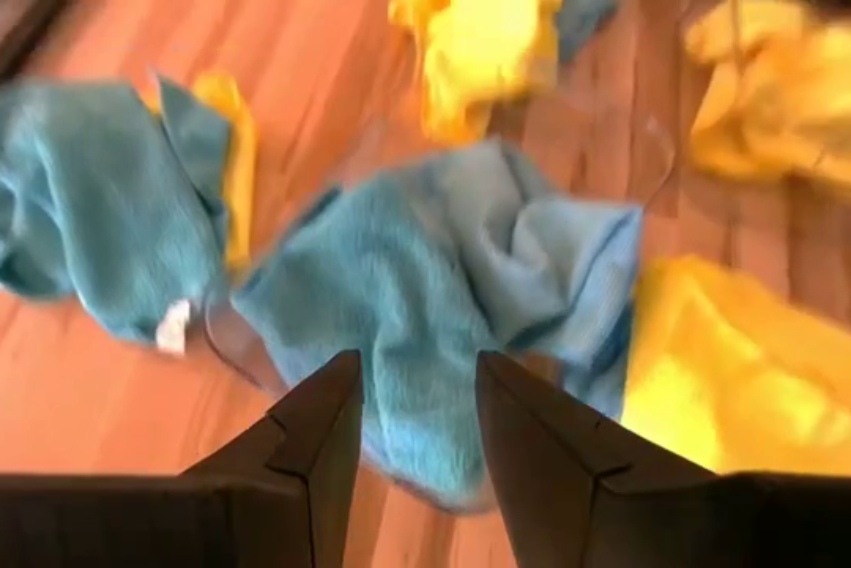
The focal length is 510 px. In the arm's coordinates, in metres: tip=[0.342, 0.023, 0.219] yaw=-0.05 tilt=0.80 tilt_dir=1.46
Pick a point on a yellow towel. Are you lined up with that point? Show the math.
Yellow towel: at (215, 89)
Where the gripper would land if lowered straight down: (386, 460)
Offset right in the image ≈ -0.123 m
Offset up in the image ≈ 0.267 m
Image right, in the arm's axes = (cos(yaw), sin(yaw)) = (cos(-0.05), sin(-0.05)) = (0.999, -0.050)
Image up, in the arm's axes = (-sin(yaw), cos(yaw)) = (0.050, 0.999)
Move = offset right × image right + offset up × image up = -0.123 × (0.999, -0.050) + 0.267 × (0.050, 0.999) = (-0.110, 0.273) m
Goal = tip + move = (0.342, 0.023) + (-0.110, 0.273) = (0.232, 0.296) m
Distance to move = √((-0.110)² + 0.273²) = 0.294 m
Lined up (within 0.02 m)? 0.294 ≥ 0.02, so no
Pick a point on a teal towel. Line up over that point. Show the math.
Teal towel: at (89, 215)
Where the gripper would land if lowered straight down: (386, 460)
Offset right in the image ≈ -0.185 m
Offset up in the image ≈ 0.152 m
Image right, in the arm's axes = (cos(yaw), sin(yaw)) = (cos(-0.05), sin(-0.05)) = (0.999, -0.050)
Image up, in the arm's axes = (-sin(yaw), cos(yaw)) = (0.050, 0.999)
Move = offset right × image right + offset up × image up = -0.185 × (0.999, -0.050) + 0.152 × (0.050, 0.999) = (-0.177, 0.161) m
Goal = tip + move = (0.342, 0.023) + (-0.177, 0.161) = (0.165, 0.184) m
Distance to move = √((-0.177)² + 0.161²) = 0.239 m
Lined up before moving (within 0.02 m)? 0.239 ≥ 0.02, so no
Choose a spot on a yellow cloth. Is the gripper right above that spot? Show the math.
Yellow cloth: at (750, 387)
Where the gripper would land if lowered straight down: (386, 460)
Offset right in the image ≈ 0.203 m
Offset up in the image ≈ 0.041 m
Image right, in the arm's axes = (cos(yaw), sin(yaw)) = (cos(-0.05), sin(-0.05)) = (0.999, -0.050)
Image up, in the arm's axes = (-sin(yaw), cos(yaw)) = (0.050, 0.999)
Move = offset right × image right + offset up × image up = 0.203 × (0.999, -0.050) + 0.041 × (0.050, 0.999) = (0.205, 0.031) m
Goal = tip + move = (0.342, 0.023) + (0.205, 0.031) = (0.547, 0.054) m
Distance to move = √(0.205² + 0.031²) = 0.207 m
Lined up (within 0.02 m)? 0.207 ≥ 0.02, so no
